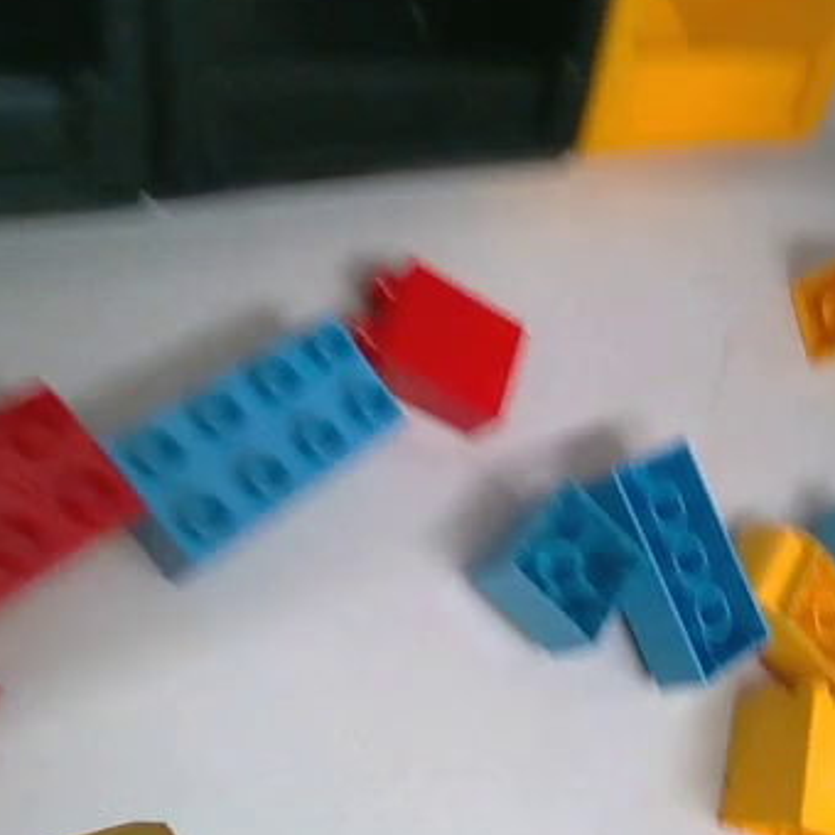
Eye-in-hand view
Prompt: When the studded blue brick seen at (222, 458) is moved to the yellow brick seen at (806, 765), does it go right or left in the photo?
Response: right

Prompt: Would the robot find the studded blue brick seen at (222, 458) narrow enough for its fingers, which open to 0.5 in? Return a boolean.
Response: false

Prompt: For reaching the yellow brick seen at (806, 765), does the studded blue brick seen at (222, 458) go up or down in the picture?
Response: down

